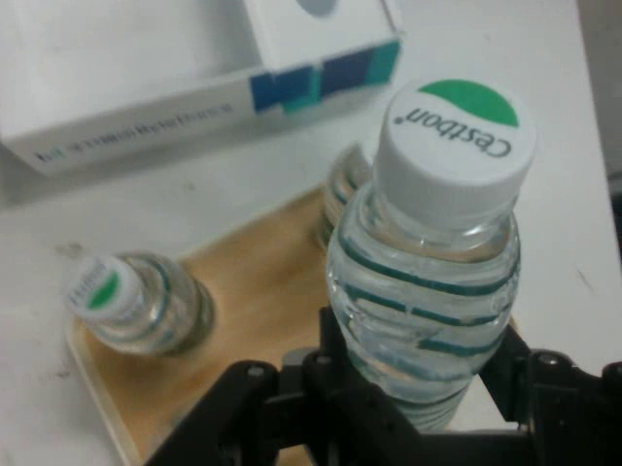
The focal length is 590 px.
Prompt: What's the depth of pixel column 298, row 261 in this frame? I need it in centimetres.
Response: 47.1 centimetres

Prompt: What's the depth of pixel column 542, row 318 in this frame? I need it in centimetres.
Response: 46.8 centimetres

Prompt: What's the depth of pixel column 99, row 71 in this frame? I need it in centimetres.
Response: 50.6 centimetres

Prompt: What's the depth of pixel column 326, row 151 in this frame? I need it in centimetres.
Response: 49.5 centimetres

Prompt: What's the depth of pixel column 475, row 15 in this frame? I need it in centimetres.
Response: 52.7 centimetres

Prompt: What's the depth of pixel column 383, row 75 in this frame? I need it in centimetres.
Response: 49.1 centimetres

